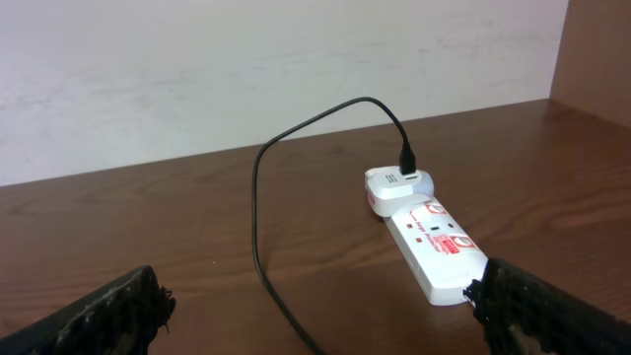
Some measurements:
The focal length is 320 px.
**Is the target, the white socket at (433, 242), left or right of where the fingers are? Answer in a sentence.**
In the photo, the white socket at (433, 242) is found to the right of the gripper.

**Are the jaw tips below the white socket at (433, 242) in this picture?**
Yes.

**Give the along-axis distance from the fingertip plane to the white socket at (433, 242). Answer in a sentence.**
The fingertips would come level with the white socket at (433, 242) after a forward move of 18.1 cm.

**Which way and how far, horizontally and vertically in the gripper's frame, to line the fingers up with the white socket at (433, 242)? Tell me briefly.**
You'd move 11.4 cm right and 11.3 cm down.

